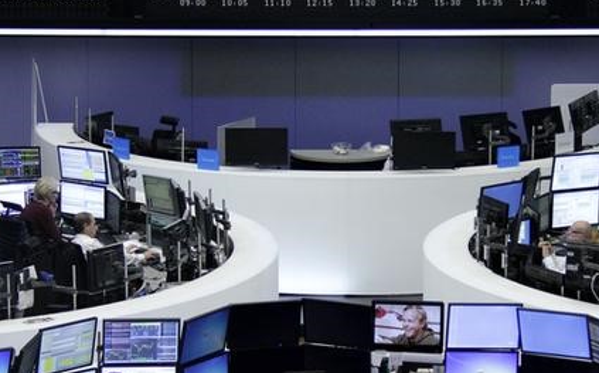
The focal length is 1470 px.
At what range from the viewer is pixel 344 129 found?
641 inches

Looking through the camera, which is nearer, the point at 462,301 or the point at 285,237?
the point at 462,301

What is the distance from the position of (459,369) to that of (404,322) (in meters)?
0.40

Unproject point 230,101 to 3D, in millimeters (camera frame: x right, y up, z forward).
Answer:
(-773, 948, 16427)

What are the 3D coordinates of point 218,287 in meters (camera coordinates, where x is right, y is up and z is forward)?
(-0.49, -0.61, 8.90)

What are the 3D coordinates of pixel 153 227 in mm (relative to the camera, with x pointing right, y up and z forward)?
(-1112, -313, 11290)

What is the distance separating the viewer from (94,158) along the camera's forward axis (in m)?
12.7

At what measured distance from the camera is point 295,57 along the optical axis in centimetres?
1627

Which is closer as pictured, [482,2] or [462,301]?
[462,301]

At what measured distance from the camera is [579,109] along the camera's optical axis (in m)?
13.7

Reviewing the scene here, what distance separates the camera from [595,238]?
10269 millimetres

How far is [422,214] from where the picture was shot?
1230 centimetres

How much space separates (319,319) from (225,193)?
4.29 meters

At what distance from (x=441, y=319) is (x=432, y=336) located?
113 millimetres

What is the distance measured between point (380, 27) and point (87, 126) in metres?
4.69

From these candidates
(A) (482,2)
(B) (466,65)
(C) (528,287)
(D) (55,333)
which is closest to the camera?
(D) (55,333)

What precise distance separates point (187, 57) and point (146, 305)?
327 inches

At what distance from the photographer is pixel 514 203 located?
34.4 feet

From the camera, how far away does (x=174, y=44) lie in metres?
16.5

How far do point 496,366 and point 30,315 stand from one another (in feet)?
10.9

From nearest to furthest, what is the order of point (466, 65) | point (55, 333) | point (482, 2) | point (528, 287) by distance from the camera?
point (55, 333)
point (528, 287)
point (482, 2)
point (466, 65)

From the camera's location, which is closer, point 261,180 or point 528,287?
point 528,287

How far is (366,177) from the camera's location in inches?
479
